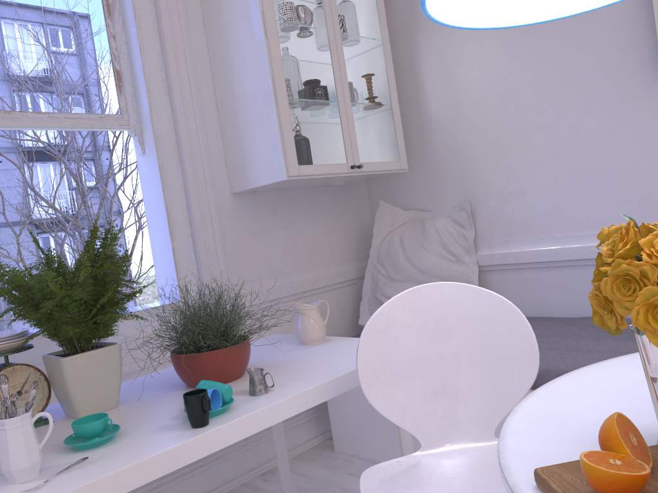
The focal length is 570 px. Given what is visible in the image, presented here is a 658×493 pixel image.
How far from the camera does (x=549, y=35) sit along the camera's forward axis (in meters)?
2.42

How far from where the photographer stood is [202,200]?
246 centimetres

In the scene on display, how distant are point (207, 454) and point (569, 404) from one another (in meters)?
0.75

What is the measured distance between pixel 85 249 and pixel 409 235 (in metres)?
1.74

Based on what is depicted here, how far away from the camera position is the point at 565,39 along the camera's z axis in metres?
2.38

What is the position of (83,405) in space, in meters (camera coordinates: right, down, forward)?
(-0.64, 0.42, 1.50)

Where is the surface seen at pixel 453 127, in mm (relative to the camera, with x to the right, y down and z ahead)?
(615, -586, 2802)

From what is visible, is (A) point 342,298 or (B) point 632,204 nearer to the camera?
(B) point 632,204

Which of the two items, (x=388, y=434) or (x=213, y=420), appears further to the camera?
(x=388, y=434)

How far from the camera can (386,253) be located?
9.58 ft

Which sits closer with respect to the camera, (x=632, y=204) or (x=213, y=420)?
(x=213, y=420)

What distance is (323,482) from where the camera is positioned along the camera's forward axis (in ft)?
7.58

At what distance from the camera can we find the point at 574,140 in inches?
94.9

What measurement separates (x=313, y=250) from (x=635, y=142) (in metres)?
1.51

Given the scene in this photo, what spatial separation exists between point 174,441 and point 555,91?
2084 millimetres

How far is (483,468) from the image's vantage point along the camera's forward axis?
4.26ft

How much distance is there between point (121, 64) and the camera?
2.40 metres

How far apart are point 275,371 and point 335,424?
1.00 metres

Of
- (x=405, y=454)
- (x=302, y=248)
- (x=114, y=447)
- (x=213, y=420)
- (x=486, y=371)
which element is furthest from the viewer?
(x=302, y=248)

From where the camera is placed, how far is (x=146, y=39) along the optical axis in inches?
93.8

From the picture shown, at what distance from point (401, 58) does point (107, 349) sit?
214cm

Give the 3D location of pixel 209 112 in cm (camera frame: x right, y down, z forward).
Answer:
(-53, -60, 253)

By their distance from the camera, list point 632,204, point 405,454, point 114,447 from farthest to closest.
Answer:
point 632,204 → point 405,454 → point 114,447
